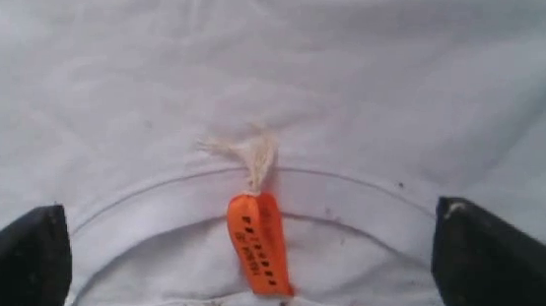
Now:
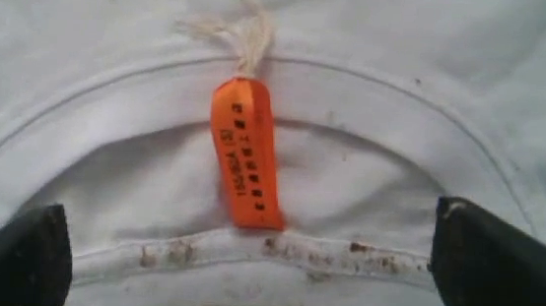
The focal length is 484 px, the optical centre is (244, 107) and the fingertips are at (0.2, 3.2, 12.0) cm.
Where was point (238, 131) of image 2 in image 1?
[248, 234]
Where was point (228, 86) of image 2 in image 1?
[239, 199]
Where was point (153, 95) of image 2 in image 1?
[185, 197]
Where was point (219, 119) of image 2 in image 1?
[234, 224]
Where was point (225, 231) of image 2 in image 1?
[248, 295]
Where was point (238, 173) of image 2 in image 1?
[252, 260]
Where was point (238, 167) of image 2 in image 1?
[252, 256]
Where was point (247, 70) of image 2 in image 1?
[254, 187]
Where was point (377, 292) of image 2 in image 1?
out of view
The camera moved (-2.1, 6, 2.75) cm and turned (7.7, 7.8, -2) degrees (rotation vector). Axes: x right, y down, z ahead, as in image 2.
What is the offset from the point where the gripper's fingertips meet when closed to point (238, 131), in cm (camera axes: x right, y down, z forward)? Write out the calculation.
Match in image 1: (248, 234)
Lens distortion: small
Without the rotation = (248, 234) rotated by (-7.7, -7.8, 2) degrees = (174, 307)
Shift in y = 307 - 131 = 176 px
Pixels from centre = 307 - 107 = 200 px
Depth = (focal length * move down - pixels from centre * move ahead) / shift = (484 * 6 - 200 * 2.75) / 176 = (2904 - 550) / 176 = 2354 / 176 = 13.4 cm
Right of the camera = (x - centre x) * depth / focal length = (238 - 244) * 13.4 / 484 = -0.2 cm
Down from the camera = (y - centre y) * depth / focal length = (131 - 107) * 13.4 / 484 = 0.7 cm
Offset = (right, down, depth) - fingertips = (-0.2, 0.7, 13.4) - (0.2, 3.2, 12.0) = (-0.4, -2.5, 1.4) cm
Between the fingers? no
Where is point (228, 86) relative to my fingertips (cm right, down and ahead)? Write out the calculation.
Match in image 1: (239, 199)
Lens distortion: small
Without the rotation = (239, 199) rotated by (-7.7, -7.8, 2) degrees = (167, 269)
Shift in y = 269 - 86 = 183 px
Pixels from centre = 269 - 107 = 162 px
Depth = (focal length * move down - pixels from centre * move ahead) / shift = (484 * 6 - 162 * 2.75) / 183 = (2904 - 445.5) / 183 = 2458.5 / 183 = 13.4 cm
Right of the camera = (x - centre x) * depth / focal length = (228 - 244) * 13.4 / 484 = -0.4 cm
Down from the camera = (y - centre y) * depth / focal length = (86 - 107) * 13.4 / 484 = -0.6 cm
Offset = (right, down, depth) - fingertips = (-0.4, -0.6, 13.4) - (0.2, 3.2, 12.0) = (-0.6, -3.8, 1.4) cm
Between the fingers? no
